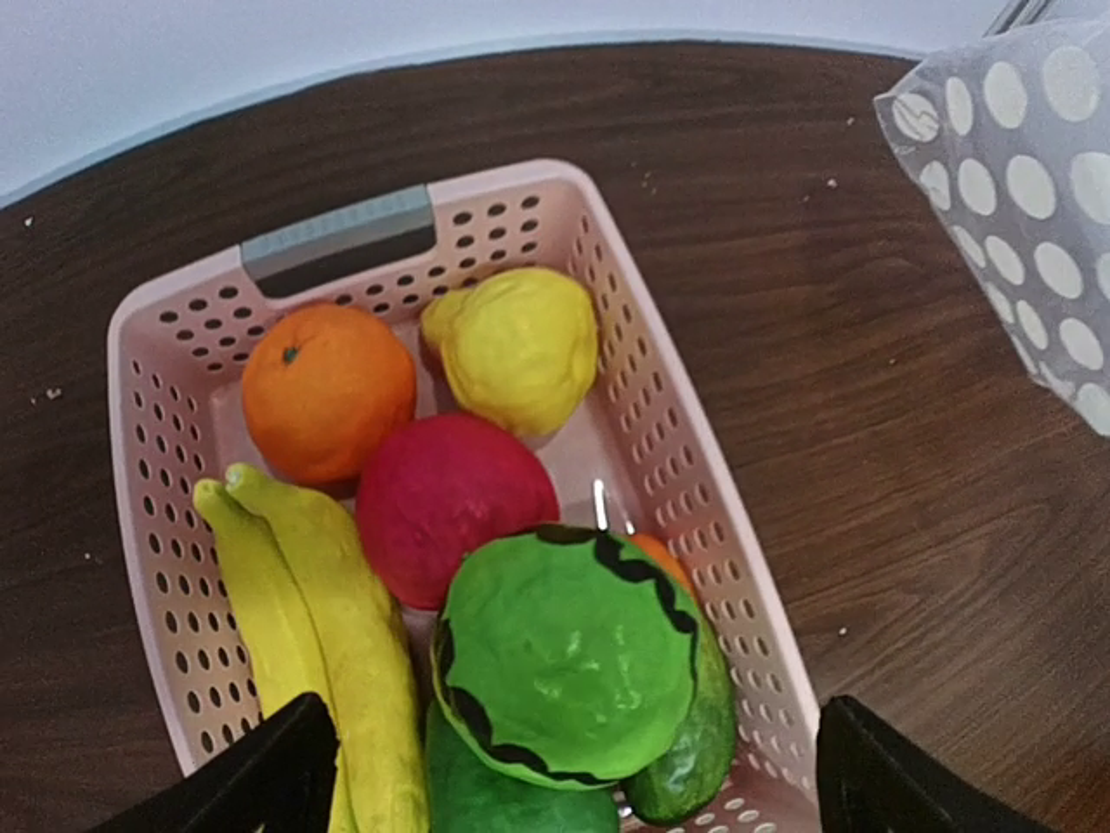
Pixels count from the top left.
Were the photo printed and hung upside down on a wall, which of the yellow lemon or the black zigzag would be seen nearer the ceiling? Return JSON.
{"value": "the black zigzag"}
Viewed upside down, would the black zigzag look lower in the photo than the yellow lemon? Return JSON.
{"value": "no"}
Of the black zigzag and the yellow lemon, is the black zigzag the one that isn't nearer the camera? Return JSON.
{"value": "no"}
